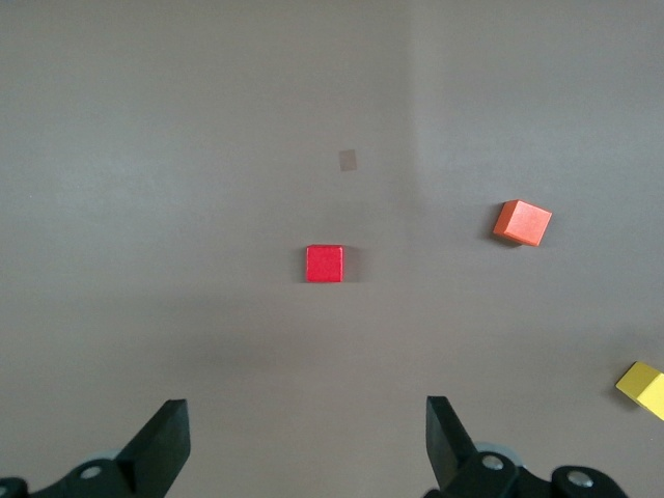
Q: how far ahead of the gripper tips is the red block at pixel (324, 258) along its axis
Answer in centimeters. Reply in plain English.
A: Looking down the gripper's axis, the fingertips are behind the red block at pixel (324, 258) by 39.0 centimeters.
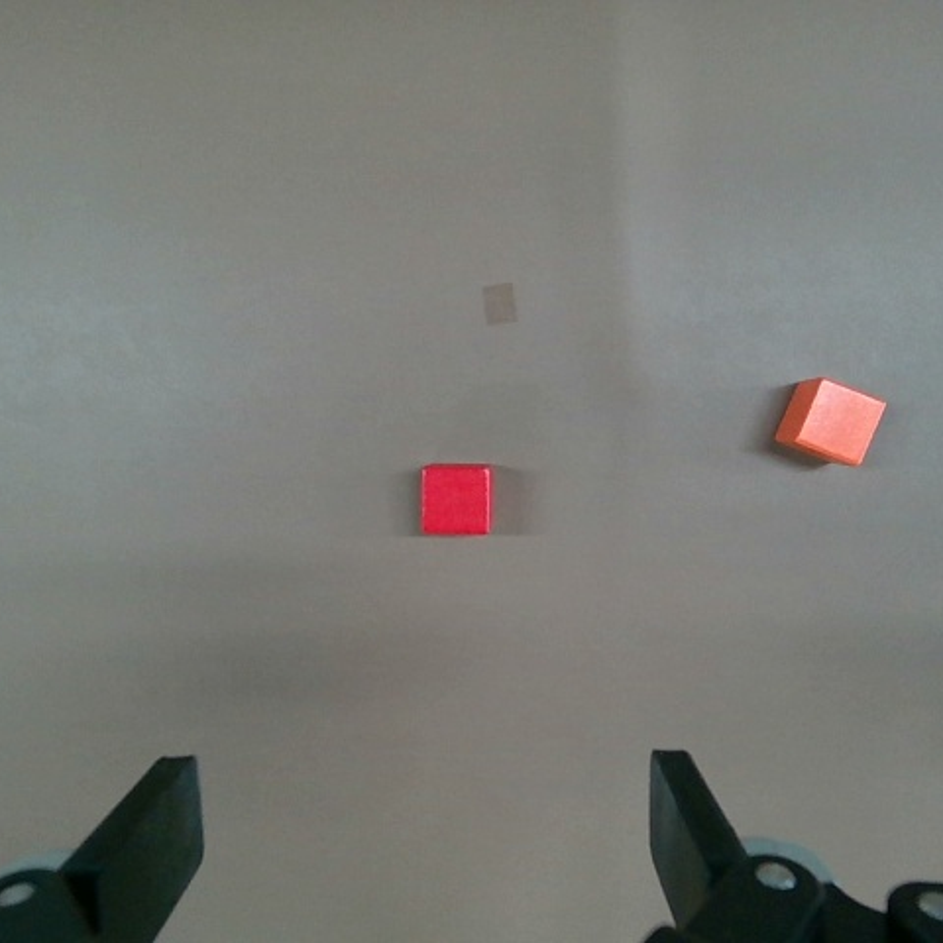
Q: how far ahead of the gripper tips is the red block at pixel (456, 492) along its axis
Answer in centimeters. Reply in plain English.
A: Looking down the gripper's axis, the fingertips are behind the red block at pixel (456, 492) by 39.0 centimeters.
